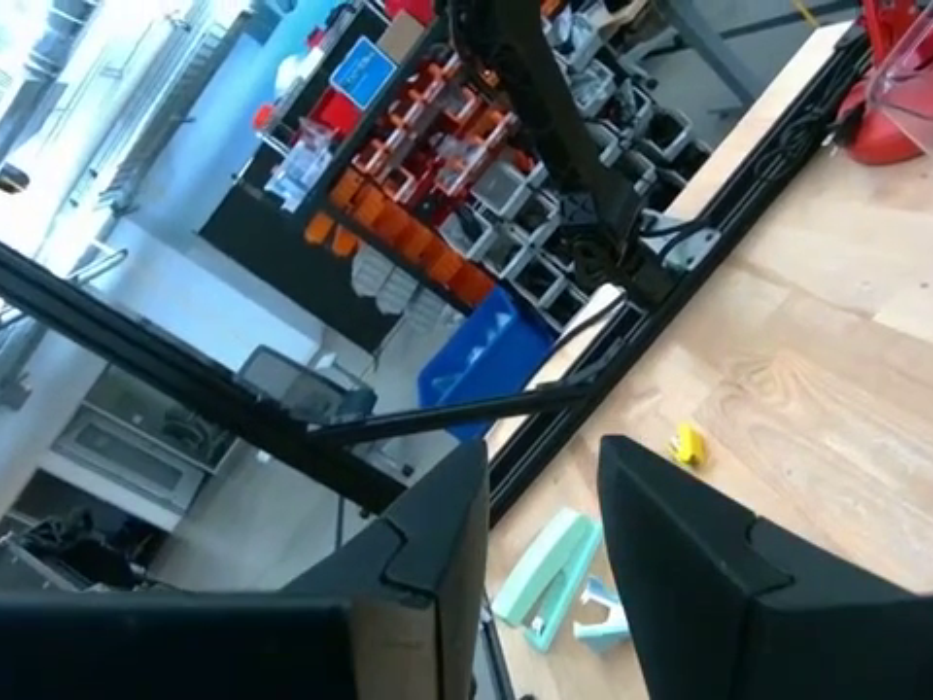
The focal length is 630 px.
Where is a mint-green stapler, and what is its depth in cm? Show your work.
Position in the image: (531, 601)
Endpoints: (520, 624), (581, 515)
Span in the image = sqrt((581 - 520)^2 + (624 - 515)^2) = 125 px
True span: about 10.6 cm
Depth = focal length * true span / span in the image = 630 * 10.6 / 125 = 53.4 cm
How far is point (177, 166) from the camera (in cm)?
490.1
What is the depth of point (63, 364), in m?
5.024
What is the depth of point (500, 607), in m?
0.542
